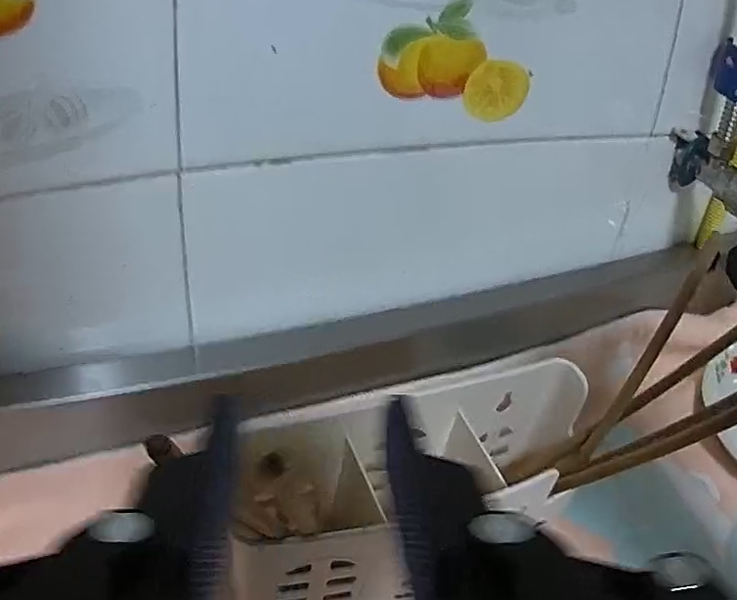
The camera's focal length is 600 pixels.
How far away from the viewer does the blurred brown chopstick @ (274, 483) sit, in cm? 28.5
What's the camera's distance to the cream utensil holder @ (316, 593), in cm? 26.3
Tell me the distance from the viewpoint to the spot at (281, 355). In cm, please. 34.7
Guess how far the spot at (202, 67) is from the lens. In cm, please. 24.8
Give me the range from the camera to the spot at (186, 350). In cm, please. 33.7
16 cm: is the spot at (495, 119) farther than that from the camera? Yes.
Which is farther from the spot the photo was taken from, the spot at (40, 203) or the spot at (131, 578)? spot at (40, 203)
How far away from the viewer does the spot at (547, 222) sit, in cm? 40.8
